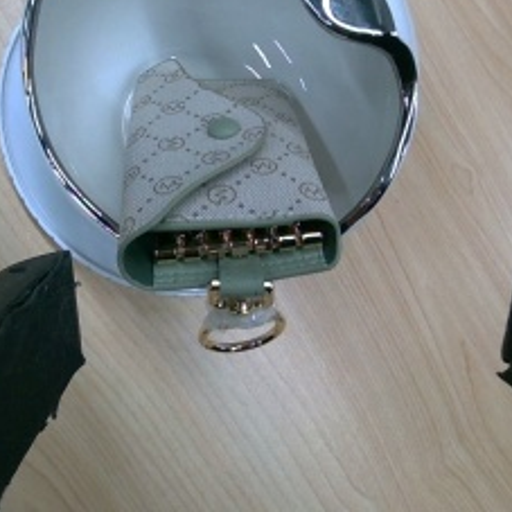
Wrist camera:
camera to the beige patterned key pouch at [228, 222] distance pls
The estimated depth of the beige patterned key pouch at [228, 222] from the camera is 13.5 centimetres.
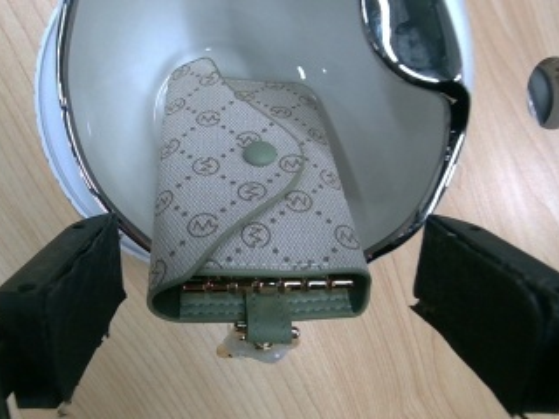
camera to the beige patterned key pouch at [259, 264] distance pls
The estimated depth of the beige patterned key pouch at [259, 264] from the camera is 10.3 centimetres.
